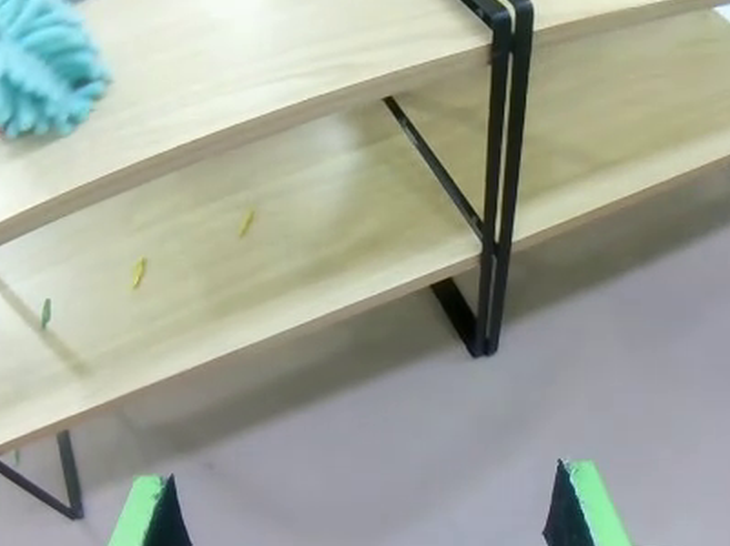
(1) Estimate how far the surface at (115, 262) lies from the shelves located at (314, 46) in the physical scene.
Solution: 26.5 centimeters.
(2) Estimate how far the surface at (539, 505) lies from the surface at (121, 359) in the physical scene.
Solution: 35.5 centimeters.
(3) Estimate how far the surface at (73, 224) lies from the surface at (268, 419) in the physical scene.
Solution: 24.7 centimeters.
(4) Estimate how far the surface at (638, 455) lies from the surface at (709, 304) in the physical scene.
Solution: 18.5 centimeters.
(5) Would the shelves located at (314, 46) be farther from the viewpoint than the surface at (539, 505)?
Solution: Nope.
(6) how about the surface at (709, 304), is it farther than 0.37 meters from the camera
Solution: Yep.
